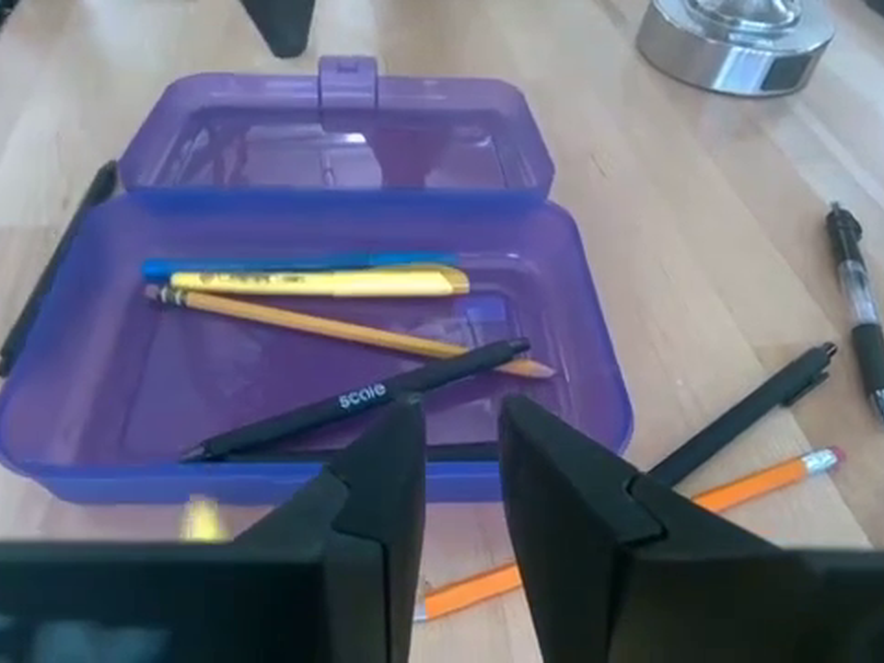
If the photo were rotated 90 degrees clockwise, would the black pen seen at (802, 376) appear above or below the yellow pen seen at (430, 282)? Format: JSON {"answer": "below"}
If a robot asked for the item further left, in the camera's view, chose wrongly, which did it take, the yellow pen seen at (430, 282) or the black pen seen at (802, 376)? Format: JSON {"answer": "the black pen"}
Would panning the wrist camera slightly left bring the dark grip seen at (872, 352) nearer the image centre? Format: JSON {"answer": "no"}
